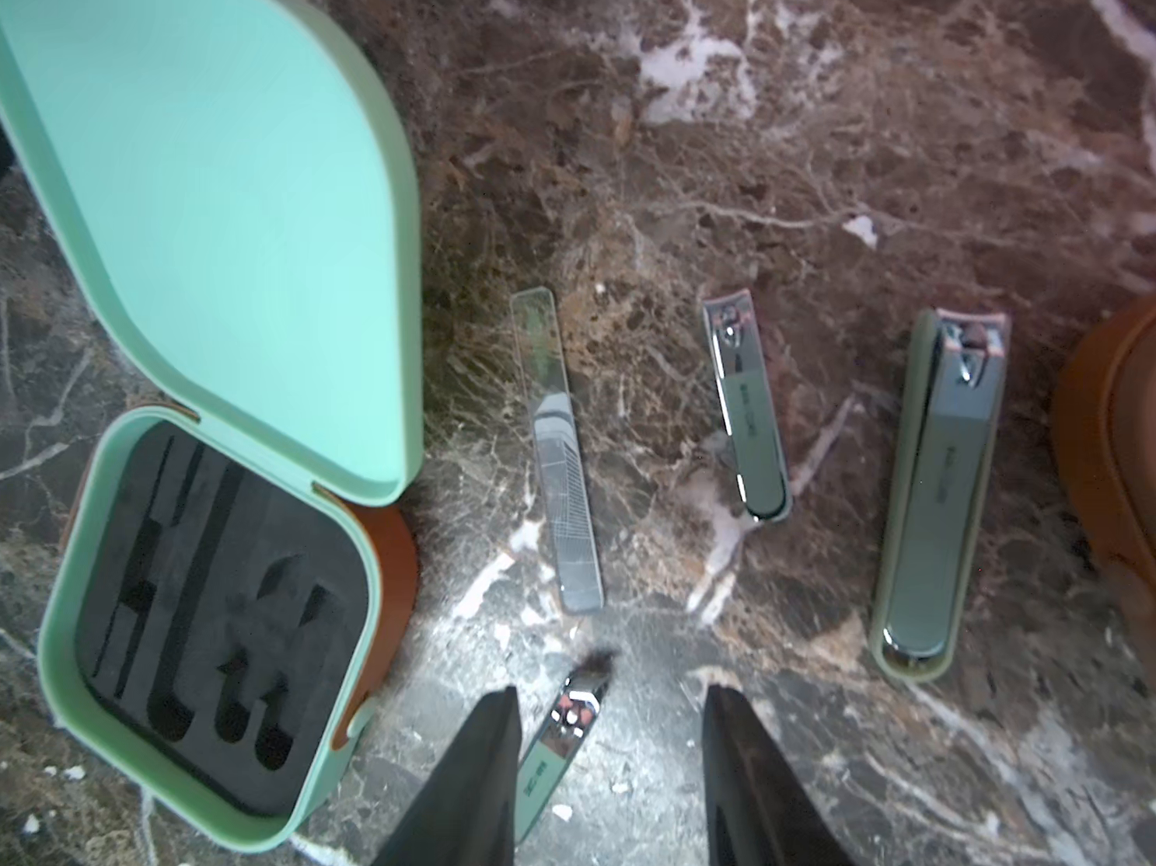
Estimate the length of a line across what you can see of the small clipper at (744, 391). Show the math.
Actual span ≈ 5.7 cm
Endpoints: (724, 296), (771, 520)
Apparent span = sqrt((771 - 724)^2 + (520 - 296)^2) = 229 px
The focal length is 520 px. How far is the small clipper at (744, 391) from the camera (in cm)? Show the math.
Depth = focal length * actual span / apparent span = 520 * 5.7 / 229 = 12.9 cm
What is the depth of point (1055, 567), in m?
0.13
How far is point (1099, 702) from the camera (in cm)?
12.9
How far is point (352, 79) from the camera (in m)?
0.08
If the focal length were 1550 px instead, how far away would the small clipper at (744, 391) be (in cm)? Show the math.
Depth = focal length * actual span / apparent span = 1550 * 5.7 / 229 = 38.6 cm
